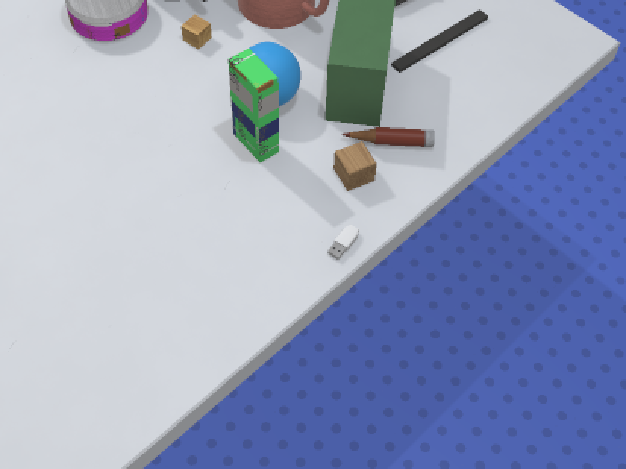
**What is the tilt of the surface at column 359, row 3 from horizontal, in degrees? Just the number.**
0

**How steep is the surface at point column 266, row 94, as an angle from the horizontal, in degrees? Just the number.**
90

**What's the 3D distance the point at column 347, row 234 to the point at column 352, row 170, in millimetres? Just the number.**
61

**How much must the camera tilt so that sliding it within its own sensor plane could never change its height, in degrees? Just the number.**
32

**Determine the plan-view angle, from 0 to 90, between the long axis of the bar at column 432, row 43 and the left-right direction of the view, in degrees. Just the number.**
39

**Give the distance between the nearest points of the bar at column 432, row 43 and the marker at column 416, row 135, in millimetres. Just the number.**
84

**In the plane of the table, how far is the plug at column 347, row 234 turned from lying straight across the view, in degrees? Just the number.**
56

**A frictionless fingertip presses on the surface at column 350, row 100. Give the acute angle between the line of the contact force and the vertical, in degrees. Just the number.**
90

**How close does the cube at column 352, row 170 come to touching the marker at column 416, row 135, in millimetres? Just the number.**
17

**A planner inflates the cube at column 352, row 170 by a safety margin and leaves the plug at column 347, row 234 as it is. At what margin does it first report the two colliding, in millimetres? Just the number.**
41

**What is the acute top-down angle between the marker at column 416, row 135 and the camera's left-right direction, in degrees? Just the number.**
3

